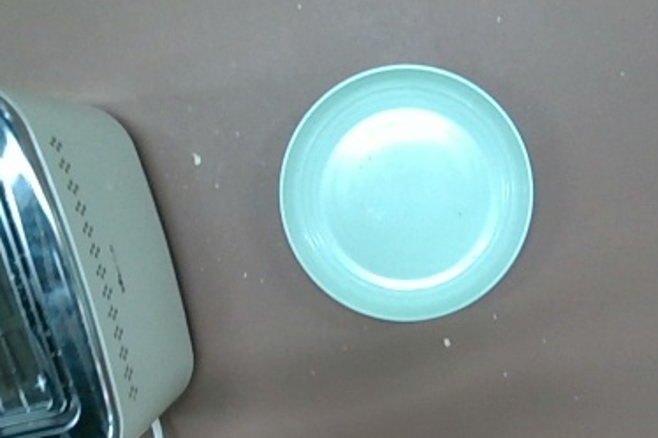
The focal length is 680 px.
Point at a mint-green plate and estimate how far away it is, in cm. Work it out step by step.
Location: (407, 185)
Edges: (406, 65), (406, 321)
Size in pixels = 321 - 65 = 256 px
True size ≈ 19.9 cm
Distance = focal length * true size / size in pixels = 680 * 19.9 / 256 = 52.9 cm
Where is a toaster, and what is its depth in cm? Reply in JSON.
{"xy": [16, 340], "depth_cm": 41.7}
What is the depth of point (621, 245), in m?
0.570
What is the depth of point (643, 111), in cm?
54.9
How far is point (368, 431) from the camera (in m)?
0.595
